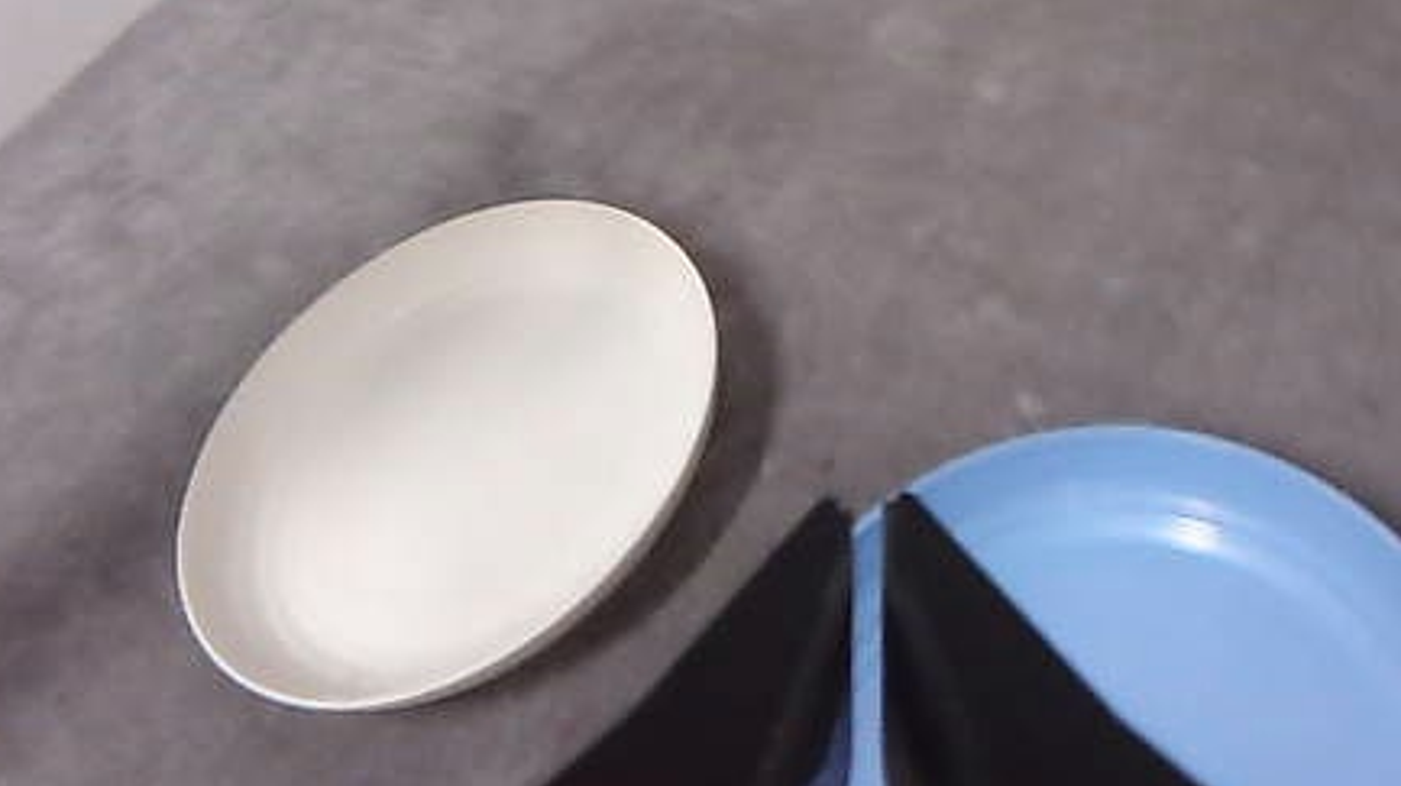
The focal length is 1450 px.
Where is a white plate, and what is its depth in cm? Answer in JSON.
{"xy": [451, 451], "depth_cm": 51.8}
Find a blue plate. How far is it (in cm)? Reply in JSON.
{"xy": [1224, 719], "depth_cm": 37.2}
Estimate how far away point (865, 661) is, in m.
0.399
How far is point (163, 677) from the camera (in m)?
0.500
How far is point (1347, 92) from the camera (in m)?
0.496
